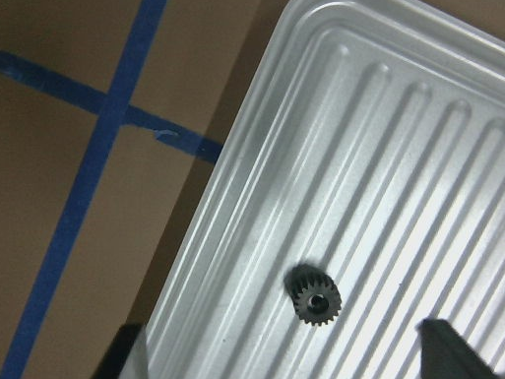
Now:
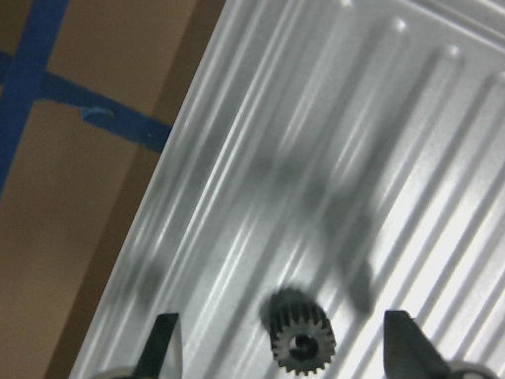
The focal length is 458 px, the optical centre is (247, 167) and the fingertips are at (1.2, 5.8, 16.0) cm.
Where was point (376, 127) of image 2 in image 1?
[368, 141]
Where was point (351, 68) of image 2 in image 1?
[350, 99]
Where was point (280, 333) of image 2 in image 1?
[300, 294]
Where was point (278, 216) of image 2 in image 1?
[297, 208]
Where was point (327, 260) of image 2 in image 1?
[334, 240]
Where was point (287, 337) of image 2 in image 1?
[306, 296]
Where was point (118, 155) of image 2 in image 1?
[180, 164]
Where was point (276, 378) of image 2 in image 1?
[296, 331]
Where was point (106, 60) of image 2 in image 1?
[173, 96]
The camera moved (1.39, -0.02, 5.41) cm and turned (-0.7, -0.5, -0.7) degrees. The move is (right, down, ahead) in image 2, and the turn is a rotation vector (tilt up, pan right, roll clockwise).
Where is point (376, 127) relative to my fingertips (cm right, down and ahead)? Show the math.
Same point in image 1: (368, 141)
Lens distortion: small, but the parallax is too slight for a reliable depth
Estimated depth ≈ 14.8 cm
Right of the camera = (x - centre x) × depth / focal length = (376 - 247) × 14.8 / 458 = 4.2 cm
Down from the camera = (y - centre y) × depth / focal length = (127 - 167) × 14.8 / 458 = -1.3 cm
Offset = (right, down, depth) - fingertips = (4.2, -1.3, 14.8) - (1.2, 5.8, 16.0) = (3.0, -7.1, -1.2) cm
Between the fingers? no
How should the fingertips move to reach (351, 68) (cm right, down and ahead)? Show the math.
Same point in image 1: (350, 99)
Lens distortion: small
With the camera's turn undone = (350, 99) rotated by (0.7, 0.5, 0.7) degrees = (355, 94)
Disparity in y = 94 - 68 = 26 px
Pixels from centre = 94 - 167 = -73 px
Depth = (focal length × move down - pixels from centre × move ahead) / disparity = (458 × (-0.02) - (-73) × 5.41) / 26 = (-9.16 - (-394.93)) / 26 = 385.77 / 26 = 14.8 cm
Right of the camera = (x - centre x) × depth / focal length = (351 - 247) × 14.8 / 458 = 3.4 cm
Down from the camera = (y - centre y) × depth / focal length = (68 - 167) × 14.8 / 458 = -3.2 cm
Offset = (right, down, depth) - fingertips = (3.4, -3.2, 14.8) - (1.2, 5.8, 16.0) = (2.2, -9.0, -1.2) cm
Between the fingers? no
